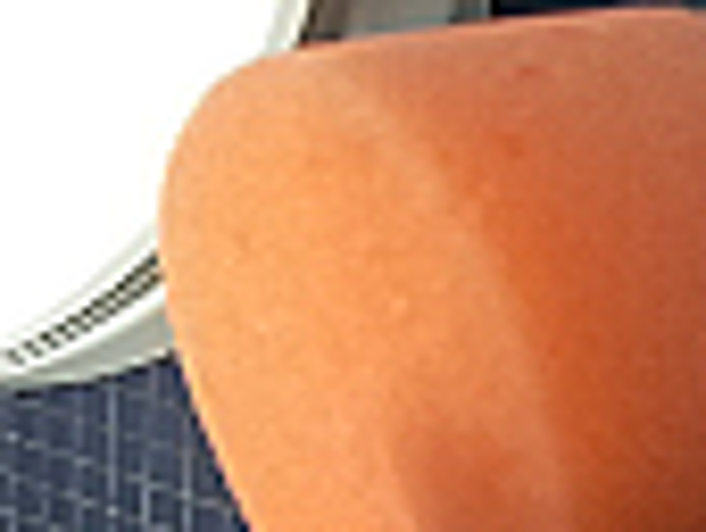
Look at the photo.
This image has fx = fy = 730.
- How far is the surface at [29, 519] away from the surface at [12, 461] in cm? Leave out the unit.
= 7.4
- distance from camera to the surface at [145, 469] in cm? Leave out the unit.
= 81.8
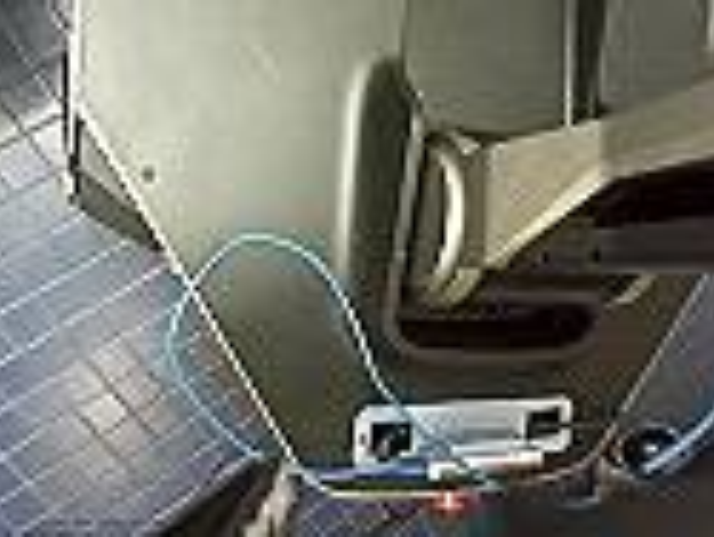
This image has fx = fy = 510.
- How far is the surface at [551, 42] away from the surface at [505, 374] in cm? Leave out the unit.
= 30.5
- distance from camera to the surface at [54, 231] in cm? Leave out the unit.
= 59.4
